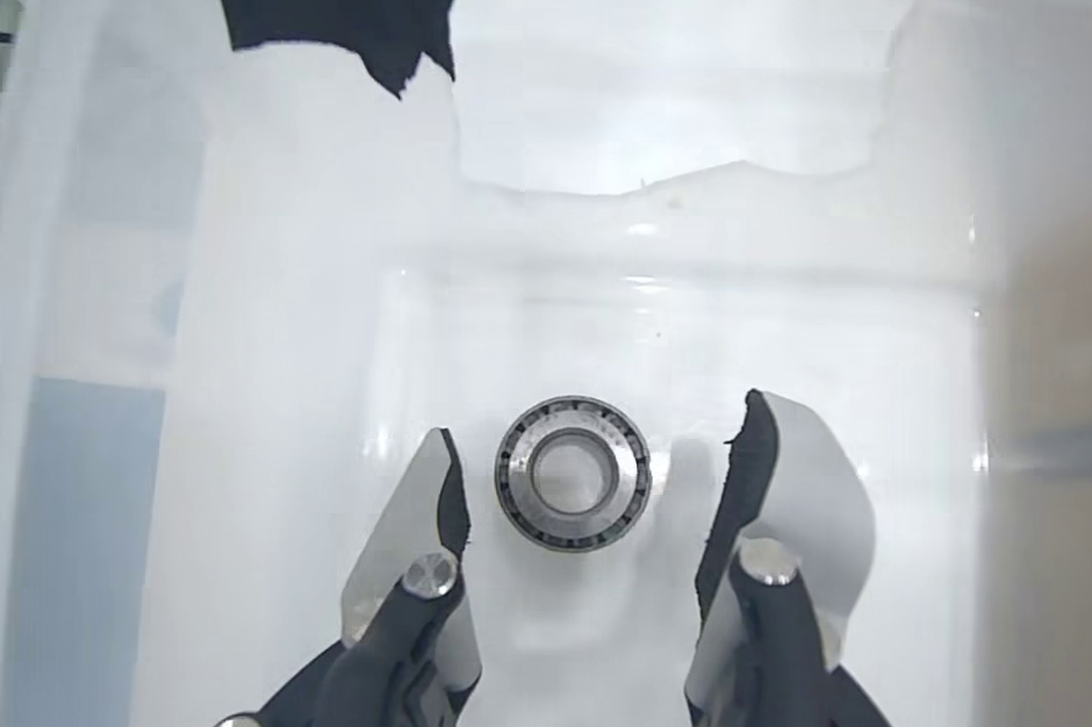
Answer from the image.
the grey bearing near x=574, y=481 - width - 39 millimetres.
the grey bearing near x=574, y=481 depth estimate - 142 millimetres.
